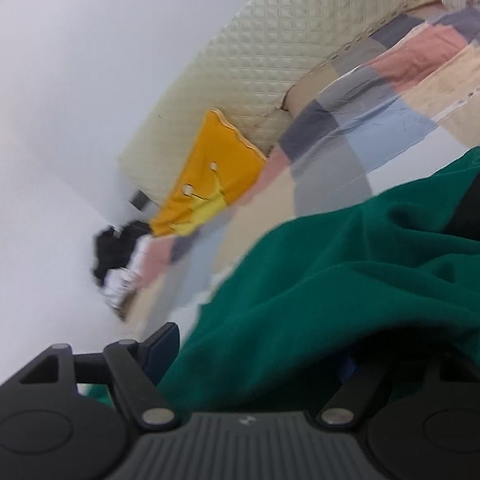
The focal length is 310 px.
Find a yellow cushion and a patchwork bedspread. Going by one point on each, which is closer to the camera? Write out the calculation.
Yellow cushion: at (222, 164), depth ≈ 107.5 cm
Patchwork bedspread: at (469, 71), depth ≈ 42.5 cm
Compare the depths: 42.5 < 107.5
Answer: patchwork bedspread
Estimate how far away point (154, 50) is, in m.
1.05
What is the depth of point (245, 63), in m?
0.98
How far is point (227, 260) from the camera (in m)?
0.71
